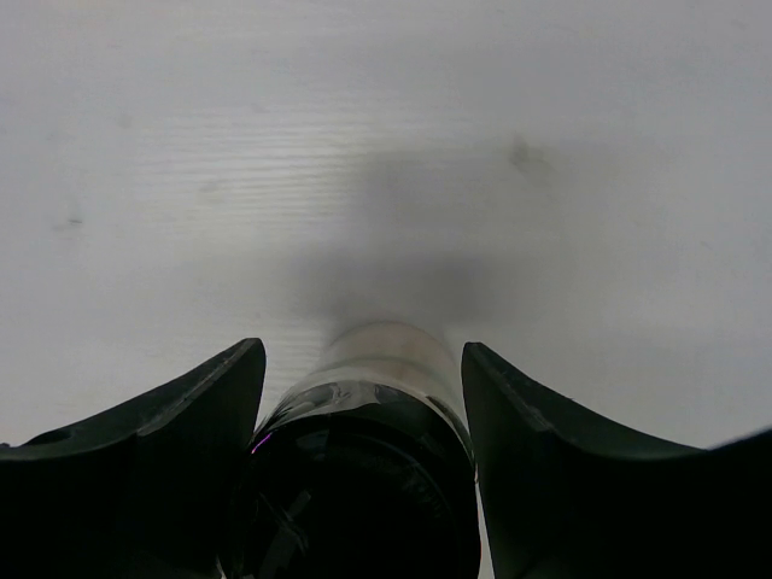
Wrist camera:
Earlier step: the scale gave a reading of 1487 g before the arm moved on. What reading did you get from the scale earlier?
The scale read 1487 g.
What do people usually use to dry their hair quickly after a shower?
A hair dryer
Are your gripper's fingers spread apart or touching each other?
Spread apart
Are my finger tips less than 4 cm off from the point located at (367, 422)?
No
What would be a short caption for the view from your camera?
Gripper around a glossy, dark-topped object
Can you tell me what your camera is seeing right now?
Two black gripper fingers are on either side of a shiny, rounded object with a dark top and a clear or pale lower part, above a plain whitish surface.
